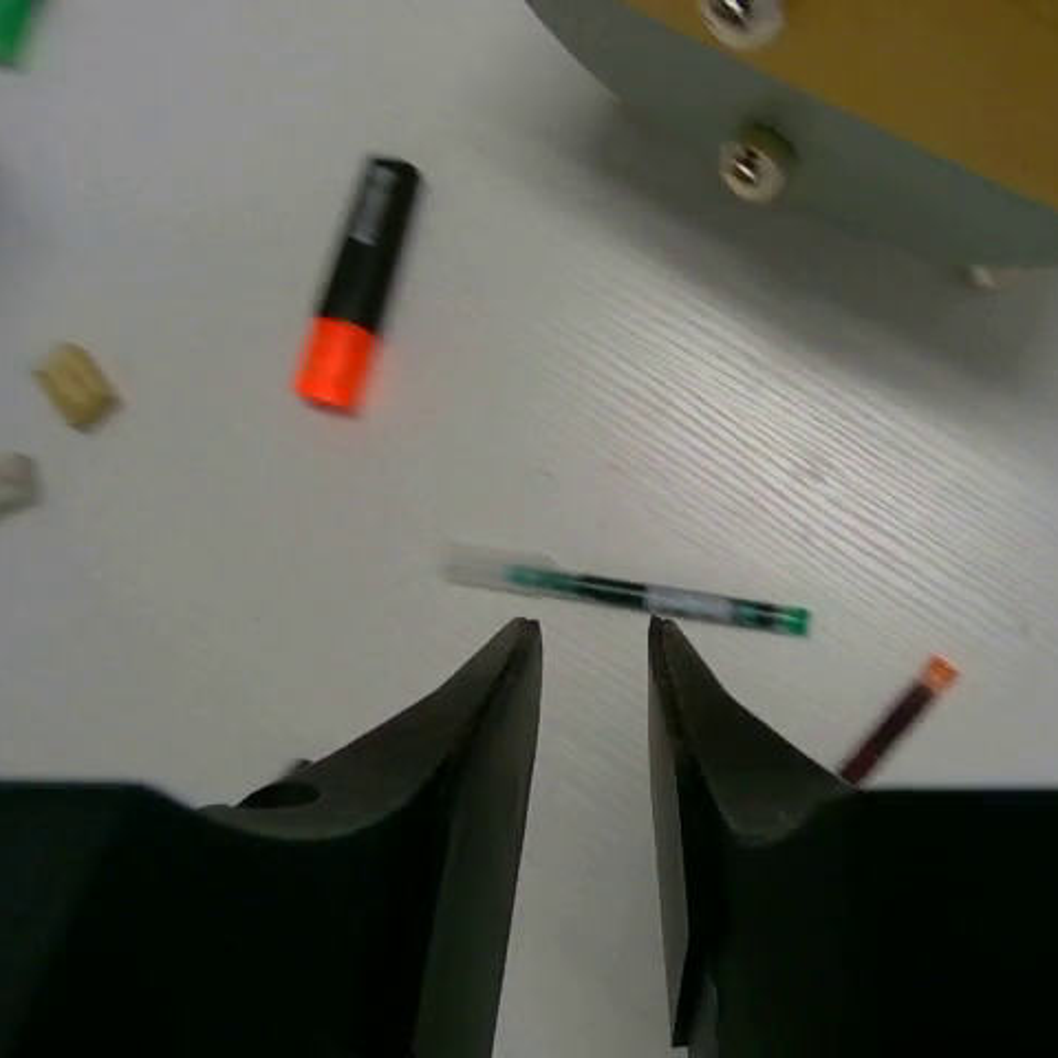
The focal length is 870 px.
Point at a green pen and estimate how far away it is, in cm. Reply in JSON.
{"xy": [494, 571], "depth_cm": 33.6}
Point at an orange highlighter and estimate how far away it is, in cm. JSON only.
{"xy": [344, 340], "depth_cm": 34.4}
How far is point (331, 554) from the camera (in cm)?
35.1
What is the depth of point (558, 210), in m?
0.348
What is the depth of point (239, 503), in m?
0.362
